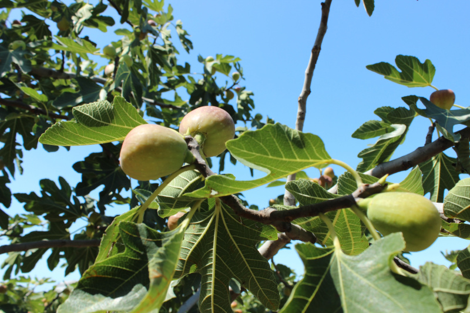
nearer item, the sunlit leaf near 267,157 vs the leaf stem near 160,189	sunlit leaf
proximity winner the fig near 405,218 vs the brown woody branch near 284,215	fig
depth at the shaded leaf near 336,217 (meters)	0.30
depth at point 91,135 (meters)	0.30
